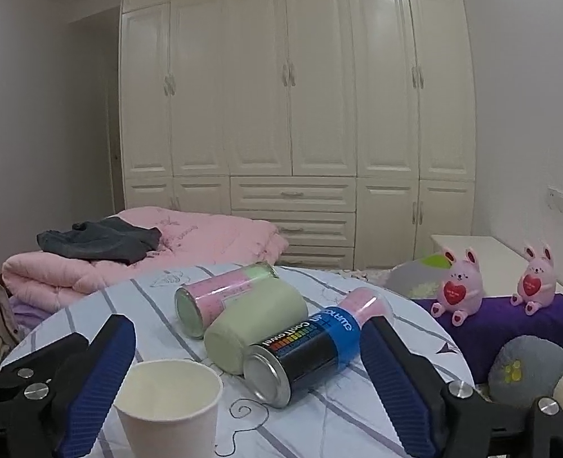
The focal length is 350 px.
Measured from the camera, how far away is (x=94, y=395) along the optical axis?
0.074 metres

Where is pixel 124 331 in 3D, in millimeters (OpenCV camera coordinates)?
(-50, 33, 100)

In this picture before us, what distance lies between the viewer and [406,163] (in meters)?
1.978

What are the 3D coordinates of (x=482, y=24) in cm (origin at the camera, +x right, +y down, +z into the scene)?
(118.5, -114.9, 148.6)

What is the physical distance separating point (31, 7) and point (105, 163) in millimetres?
1955

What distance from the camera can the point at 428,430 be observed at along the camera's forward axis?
68 mm

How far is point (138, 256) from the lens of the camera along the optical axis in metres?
1.114

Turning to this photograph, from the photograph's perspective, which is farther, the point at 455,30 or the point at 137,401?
the point at 455,30

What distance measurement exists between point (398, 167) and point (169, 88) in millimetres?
1537

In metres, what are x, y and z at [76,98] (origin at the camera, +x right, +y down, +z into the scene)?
(-2.021, -1.329, 2.872)

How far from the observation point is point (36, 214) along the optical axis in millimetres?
2483

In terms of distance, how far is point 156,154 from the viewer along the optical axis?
218.6 centimetres

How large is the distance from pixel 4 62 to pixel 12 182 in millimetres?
1039

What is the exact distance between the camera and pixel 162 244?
1.326 metres

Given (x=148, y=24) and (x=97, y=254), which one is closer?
(x=97, y=254)

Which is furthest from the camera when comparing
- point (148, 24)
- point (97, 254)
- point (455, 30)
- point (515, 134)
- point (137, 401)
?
point (148, 24)

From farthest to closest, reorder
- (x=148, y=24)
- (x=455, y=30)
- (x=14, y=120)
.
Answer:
(x=14, y=120) → (x=148, y=24) → (x=455, y=30)

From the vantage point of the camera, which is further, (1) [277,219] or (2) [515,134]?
(1) [277,219]

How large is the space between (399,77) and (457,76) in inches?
15.21

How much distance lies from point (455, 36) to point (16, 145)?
3349 mm

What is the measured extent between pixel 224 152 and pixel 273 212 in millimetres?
484

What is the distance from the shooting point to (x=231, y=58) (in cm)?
196.7

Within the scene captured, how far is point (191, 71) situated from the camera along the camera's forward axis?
202.0 centimetres
